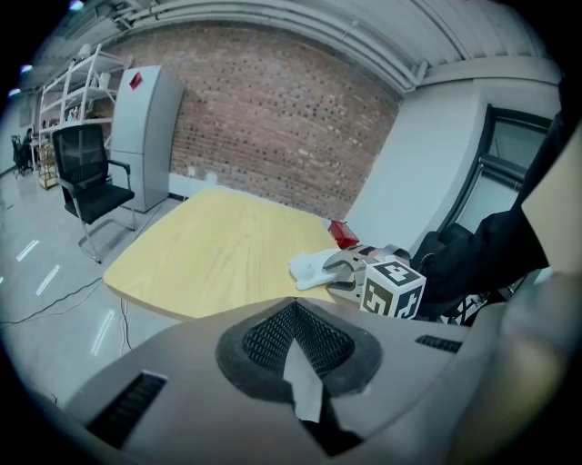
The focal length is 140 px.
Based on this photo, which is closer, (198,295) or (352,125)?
(198,295)

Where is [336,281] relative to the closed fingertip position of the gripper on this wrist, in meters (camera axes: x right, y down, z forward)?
(0.092, 0.064, 0.190)

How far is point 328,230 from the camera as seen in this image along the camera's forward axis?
152.2 cm

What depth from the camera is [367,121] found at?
4.394 ft

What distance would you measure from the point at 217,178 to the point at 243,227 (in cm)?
153.9

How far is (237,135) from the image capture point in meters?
1.324

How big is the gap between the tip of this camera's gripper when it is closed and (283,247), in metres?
0.288

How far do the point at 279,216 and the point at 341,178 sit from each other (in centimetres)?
151.5

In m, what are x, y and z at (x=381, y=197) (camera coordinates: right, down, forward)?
(1.071, -0.402, 1.465)

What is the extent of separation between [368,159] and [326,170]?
2.075 feet

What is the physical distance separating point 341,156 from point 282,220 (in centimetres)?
152.5

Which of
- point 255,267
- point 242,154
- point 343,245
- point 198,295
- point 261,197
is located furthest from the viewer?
point 261,197

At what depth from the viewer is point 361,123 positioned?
135.4cm

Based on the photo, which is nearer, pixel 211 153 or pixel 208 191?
pixel 208 191

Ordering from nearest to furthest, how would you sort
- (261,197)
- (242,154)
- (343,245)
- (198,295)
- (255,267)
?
(198,295) → (255,267) → (343,245) → (242,154) → (261,197)

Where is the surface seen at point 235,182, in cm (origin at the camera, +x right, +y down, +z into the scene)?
(-71.7, -61.8, 161.3)

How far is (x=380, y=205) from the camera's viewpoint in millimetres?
1456

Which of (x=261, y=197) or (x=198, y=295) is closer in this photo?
(x=198, y=295)

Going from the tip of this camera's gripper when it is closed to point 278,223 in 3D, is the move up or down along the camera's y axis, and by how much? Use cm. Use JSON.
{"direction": "up", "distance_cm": 7.9}

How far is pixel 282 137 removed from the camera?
1403 mm

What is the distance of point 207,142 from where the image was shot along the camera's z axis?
1.300m

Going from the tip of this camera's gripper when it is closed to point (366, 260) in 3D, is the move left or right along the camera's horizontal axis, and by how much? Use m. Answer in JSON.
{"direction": "right", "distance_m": 0.123}

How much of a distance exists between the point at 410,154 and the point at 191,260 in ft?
6.399

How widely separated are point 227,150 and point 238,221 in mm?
1454

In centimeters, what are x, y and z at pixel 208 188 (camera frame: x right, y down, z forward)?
(-39.6, -20.0, 57.4)

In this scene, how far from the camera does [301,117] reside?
129.7 centimetres

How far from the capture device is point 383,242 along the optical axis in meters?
1.314
